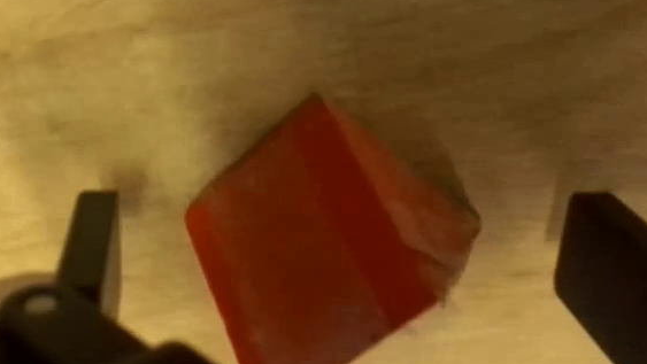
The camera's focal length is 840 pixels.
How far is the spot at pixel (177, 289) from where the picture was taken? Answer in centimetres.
18.4
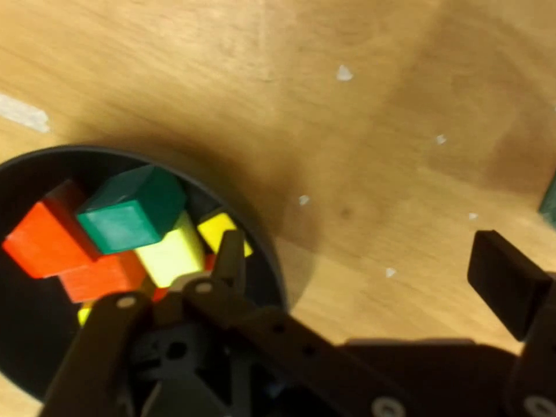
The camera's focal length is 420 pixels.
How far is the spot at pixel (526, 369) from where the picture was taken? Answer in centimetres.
7.6
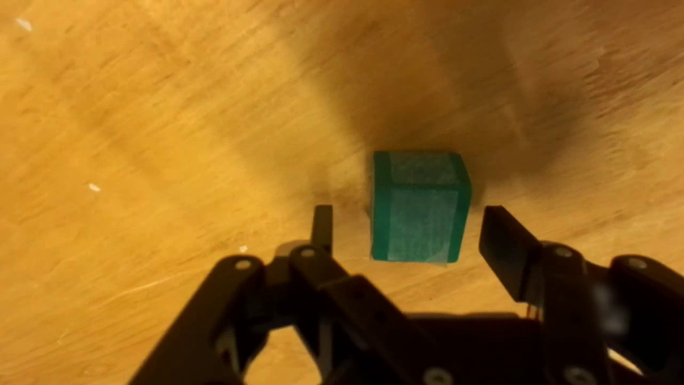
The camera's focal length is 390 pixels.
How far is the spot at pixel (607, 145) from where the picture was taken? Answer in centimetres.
16.5
